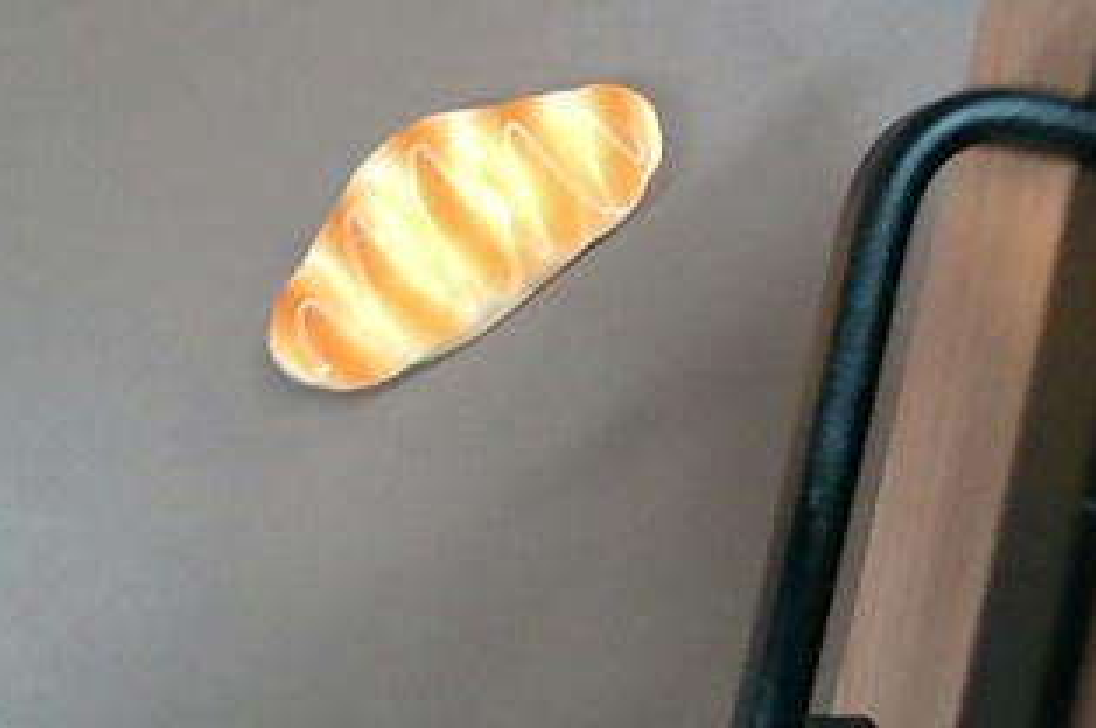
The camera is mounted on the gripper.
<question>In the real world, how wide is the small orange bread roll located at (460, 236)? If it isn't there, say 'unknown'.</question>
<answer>6.0 cm</answer>
